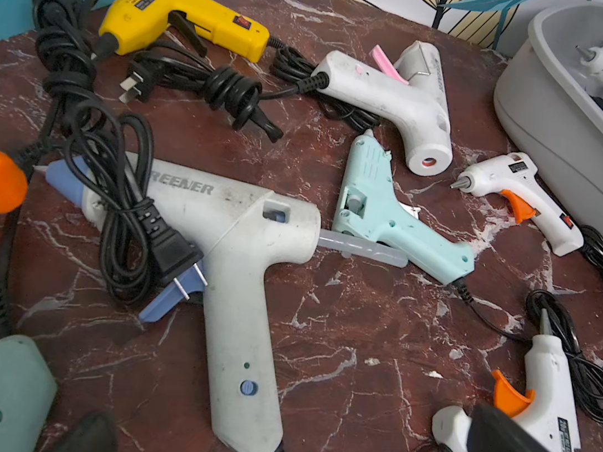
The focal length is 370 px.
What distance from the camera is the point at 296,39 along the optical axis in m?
0.380

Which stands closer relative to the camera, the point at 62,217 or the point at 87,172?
the point at 87,172

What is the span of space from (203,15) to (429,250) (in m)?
0.261

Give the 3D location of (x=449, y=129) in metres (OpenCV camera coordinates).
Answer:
(0.135, -0.084, 0.345)

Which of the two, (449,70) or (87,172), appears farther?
(449,70)

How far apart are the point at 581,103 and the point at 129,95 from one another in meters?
0.397

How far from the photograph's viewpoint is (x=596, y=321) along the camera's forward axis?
1.193ft

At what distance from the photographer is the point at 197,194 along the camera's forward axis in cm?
21.5

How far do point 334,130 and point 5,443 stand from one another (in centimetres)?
29.4

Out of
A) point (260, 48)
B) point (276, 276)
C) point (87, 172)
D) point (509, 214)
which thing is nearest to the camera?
point (87, 172)

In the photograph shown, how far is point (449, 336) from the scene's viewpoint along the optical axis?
11.54 inches

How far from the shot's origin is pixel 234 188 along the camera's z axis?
227mm

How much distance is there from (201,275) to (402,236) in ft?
0.508

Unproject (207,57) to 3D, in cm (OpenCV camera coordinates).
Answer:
(-8.3, -13.9, 32.2)

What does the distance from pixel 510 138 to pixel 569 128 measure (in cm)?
7.0

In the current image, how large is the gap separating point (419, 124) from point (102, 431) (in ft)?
1.042

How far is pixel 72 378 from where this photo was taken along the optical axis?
19.2 centimetres

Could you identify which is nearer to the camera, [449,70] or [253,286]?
[253,286]

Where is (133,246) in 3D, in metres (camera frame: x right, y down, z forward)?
(-0.101, 0.011, 0.222)

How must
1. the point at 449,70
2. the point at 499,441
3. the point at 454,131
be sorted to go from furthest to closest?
the point at 449,70, the point at 454,131, the point at 499,441

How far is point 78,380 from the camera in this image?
7.59 inches

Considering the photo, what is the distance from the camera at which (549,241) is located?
1.262 ft

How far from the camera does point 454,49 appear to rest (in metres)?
0.494
